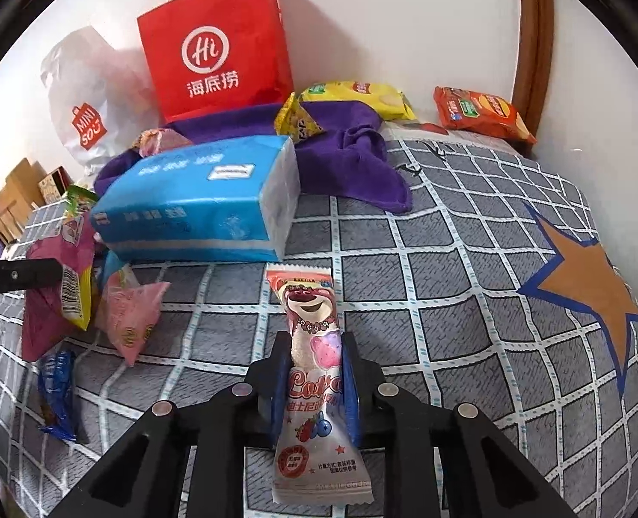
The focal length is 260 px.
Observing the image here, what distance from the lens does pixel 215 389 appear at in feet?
0.36

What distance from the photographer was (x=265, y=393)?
74 millimetres

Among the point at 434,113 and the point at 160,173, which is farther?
the point at 434,113

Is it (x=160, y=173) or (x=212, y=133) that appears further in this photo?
(x=212, y=133)

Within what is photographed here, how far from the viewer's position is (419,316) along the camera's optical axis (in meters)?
0.14

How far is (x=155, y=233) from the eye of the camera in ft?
0.50

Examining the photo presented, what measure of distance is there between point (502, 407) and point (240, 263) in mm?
172

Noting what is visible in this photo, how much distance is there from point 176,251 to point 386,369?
154 millimetres

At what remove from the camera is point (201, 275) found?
0.541 feet

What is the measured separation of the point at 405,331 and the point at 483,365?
4.6 centimetres

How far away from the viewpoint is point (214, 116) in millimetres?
362

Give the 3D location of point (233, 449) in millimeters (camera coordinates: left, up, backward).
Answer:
(21, -46, -49)

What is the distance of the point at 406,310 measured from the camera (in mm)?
138

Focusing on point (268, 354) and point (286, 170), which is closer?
point (268, 354)

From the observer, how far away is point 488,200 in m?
0.20

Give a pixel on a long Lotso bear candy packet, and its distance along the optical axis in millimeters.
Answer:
(312, 366), 98 millimeters

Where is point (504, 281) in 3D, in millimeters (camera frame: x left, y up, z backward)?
(-120, -13, -141)

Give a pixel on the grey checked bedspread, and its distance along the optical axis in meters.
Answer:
(438, 281), 0.148 meters

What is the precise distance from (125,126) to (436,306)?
53.6 cm
